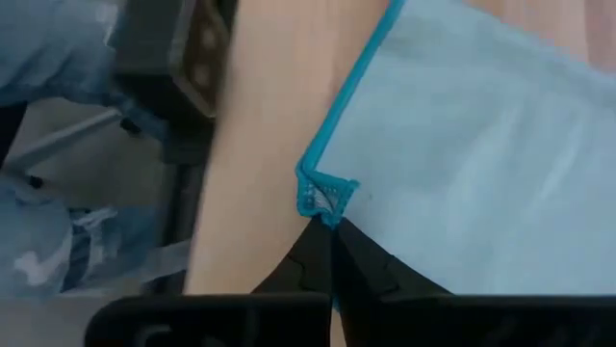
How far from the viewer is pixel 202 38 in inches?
5.03

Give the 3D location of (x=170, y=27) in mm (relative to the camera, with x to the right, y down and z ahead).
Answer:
(-49, -53, 113)

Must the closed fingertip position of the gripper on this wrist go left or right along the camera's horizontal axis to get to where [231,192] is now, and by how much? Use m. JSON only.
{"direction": "left", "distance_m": 0.046}

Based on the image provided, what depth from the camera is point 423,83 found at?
15.7cm

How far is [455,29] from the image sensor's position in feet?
0.532

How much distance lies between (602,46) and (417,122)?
0.114 m

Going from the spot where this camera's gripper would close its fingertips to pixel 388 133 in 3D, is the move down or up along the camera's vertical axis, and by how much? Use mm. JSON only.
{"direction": "up", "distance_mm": 39}

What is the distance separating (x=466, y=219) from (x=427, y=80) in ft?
0.232

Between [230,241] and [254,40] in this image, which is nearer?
[230,241]

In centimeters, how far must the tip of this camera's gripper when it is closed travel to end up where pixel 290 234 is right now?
4.0

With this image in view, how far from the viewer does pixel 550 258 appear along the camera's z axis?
0.141 meters

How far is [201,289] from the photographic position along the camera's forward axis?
0.455ft

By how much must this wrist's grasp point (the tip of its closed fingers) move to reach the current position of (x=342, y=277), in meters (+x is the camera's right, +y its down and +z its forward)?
(0.000, 0.010, -0.023)

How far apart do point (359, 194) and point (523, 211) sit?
78mm

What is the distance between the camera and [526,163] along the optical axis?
15.0 centimetres

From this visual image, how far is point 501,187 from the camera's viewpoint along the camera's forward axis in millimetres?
147

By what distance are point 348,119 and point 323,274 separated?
0.100 meters

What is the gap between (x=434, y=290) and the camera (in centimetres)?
6.1

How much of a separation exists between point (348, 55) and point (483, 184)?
0.093 m

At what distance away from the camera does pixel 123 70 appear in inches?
4.34

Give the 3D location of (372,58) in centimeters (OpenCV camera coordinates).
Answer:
(3.5, -6.0, 16.0)

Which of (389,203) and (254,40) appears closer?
(389,203)

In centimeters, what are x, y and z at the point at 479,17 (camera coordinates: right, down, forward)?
(9.4, -8.5, 16.7)

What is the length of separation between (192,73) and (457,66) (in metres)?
0.129
